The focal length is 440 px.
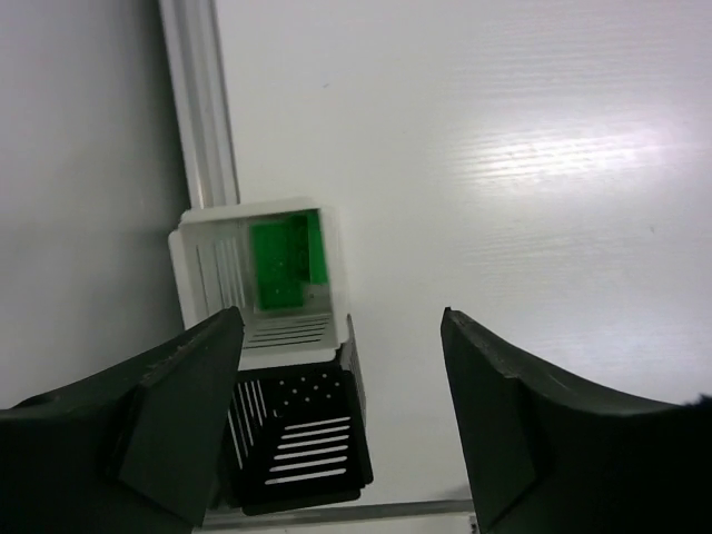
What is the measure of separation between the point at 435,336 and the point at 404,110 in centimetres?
16.9

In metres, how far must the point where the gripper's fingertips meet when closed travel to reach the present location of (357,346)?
0.19

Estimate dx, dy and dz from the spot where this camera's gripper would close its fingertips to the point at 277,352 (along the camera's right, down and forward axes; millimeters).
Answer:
(-38, 27, 86)

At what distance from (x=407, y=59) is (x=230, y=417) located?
10.43 inches

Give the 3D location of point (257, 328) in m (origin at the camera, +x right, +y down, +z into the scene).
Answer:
(-0.068, 0.040, 0.288)

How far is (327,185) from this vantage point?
321 millimetres

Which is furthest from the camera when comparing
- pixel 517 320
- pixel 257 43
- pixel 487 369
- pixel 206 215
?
pixel 517 320

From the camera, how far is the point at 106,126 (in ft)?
1.08

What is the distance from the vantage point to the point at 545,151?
12.31 inches

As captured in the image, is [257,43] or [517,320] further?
[517,320]

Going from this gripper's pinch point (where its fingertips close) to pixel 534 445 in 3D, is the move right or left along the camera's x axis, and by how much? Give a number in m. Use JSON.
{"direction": "right", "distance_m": 0.036}

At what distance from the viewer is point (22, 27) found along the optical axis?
0.25 metres

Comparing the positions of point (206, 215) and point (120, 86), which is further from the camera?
point (120, 86)

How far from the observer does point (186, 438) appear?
0.10 m

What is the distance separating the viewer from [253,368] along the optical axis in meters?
0.23

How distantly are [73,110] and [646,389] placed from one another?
46.7 centimetres

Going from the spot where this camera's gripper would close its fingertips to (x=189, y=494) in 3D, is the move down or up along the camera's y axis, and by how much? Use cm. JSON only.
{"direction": "down", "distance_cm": 3.7}

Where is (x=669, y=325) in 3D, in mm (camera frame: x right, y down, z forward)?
(235, 44, 329)

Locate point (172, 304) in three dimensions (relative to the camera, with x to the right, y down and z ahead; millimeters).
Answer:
(-186, 37, 432)

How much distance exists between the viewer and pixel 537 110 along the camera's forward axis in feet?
1.01

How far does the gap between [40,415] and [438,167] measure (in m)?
0.29

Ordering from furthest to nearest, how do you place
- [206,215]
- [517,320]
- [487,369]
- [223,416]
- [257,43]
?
[517,320] > [257,43] > [206,215] > [223,416] > [487,369]

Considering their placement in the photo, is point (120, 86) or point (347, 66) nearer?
point (347, 66)

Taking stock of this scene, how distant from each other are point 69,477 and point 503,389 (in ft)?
0.25

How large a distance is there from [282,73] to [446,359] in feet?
0.82

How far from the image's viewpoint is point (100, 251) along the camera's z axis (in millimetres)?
328

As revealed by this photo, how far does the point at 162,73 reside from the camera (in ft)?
1.19
